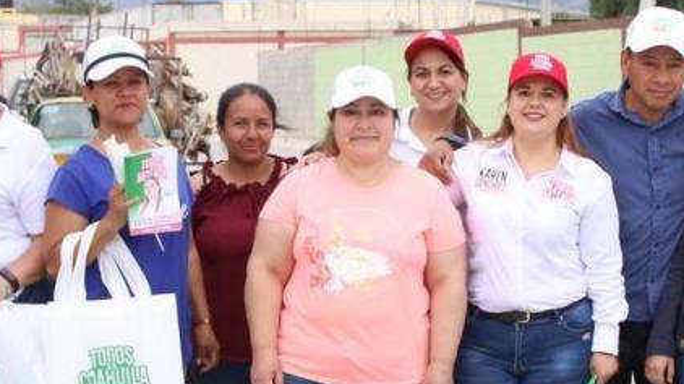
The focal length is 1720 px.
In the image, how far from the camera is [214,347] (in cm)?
554

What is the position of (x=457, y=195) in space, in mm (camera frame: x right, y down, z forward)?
(356, 10, 5268)

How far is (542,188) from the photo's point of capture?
5107 millimetres

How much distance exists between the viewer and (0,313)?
5025 mm

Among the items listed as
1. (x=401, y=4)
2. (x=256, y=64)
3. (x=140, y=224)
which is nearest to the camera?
(x=140, y=224)

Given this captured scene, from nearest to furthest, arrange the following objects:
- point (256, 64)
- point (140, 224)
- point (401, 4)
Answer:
point (140, 224), point (256, 64), point (401, 4)

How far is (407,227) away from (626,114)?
82 centimetres

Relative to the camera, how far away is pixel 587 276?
5141mm

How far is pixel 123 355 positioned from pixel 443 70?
1397 mm

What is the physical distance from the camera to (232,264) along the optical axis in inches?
220

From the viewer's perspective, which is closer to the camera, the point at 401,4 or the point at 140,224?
the point at 140,224

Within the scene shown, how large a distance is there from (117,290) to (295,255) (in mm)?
531

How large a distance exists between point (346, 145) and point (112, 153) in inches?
28.0

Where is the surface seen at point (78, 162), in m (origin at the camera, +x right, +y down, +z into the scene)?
(-0.77, -0.08, 5.14)

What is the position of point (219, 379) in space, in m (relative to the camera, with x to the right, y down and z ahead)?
(-0.40, 0.62, 5.67)

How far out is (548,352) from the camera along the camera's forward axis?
16.8 feet

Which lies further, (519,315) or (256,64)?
(256,64)

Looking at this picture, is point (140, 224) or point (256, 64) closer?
point (140, 224)

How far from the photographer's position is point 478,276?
204 inches

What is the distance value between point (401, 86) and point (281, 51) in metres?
17.2

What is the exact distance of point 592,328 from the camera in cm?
517

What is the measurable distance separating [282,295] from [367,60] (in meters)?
37.0

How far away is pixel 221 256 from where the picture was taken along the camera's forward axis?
5.58m
